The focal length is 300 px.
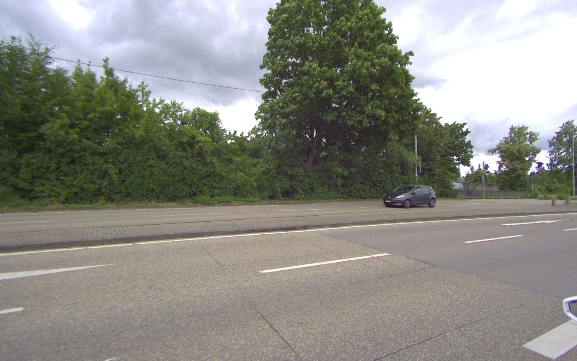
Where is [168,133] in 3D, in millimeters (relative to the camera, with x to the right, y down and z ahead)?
(-7573, -2922, 18316)

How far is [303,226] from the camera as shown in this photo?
31.1ft

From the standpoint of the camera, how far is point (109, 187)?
15.2 m

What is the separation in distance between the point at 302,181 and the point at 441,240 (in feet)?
48.9

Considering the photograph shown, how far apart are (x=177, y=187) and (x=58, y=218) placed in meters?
6.84

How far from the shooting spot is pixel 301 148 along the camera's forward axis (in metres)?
24.0

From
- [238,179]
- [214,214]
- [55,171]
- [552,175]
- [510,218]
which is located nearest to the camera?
[214,214]

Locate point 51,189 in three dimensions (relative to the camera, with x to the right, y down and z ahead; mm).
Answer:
(-11620, 310, 14391)

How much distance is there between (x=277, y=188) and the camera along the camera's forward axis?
21.6 m

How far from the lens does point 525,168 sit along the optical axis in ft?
142

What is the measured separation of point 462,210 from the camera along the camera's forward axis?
48.7 ft

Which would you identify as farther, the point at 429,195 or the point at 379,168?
the point at 379,168

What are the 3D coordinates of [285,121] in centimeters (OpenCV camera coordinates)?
(-40, -423, 2147)

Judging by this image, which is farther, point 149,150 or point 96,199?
point 149,150

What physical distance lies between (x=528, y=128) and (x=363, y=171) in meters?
33.0

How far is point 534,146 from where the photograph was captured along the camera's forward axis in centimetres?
4171

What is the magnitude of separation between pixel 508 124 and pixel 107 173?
50.6 metres

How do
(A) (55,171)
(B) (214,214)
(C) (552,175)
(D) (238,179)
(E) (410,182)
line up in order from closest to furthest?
(B) (214,214), (A) (55,171), (D) (238,179), (E) (410,182), (C) (552,175)

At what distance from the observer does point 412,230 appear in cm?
928

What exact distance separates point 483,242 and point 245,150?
55.7ft

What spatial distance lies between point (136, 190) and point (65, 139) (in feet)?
12.8

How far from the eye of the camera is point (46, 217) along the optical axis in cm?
1071
